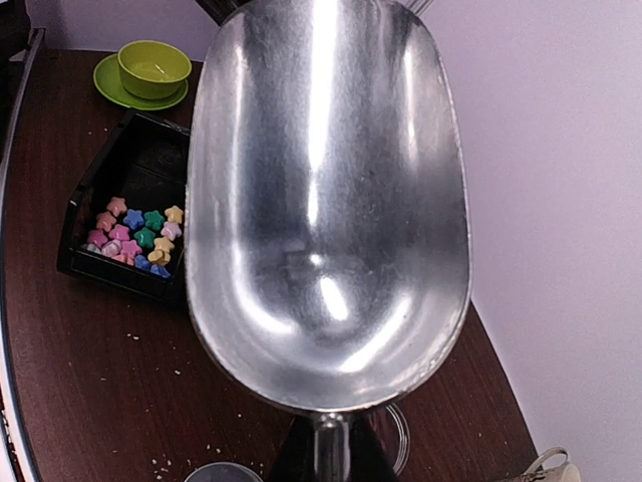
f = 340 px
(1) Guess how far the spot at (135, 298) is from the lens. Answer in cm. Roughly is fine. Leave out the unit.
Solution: 27
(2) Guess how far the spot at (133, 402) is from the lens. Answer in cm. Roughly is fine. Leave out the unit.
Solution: 24
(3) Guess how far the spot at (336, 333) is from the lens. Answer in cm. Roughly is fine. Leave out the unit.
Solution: 9
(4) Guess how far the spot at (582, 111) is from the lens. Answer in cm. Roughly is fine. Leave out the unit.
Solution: 45
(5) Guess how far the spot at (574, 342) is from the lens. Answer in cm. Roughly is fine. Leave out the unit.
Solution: 49
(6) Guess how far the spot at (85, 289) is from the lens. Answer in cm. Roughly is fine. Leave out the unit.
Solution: 27
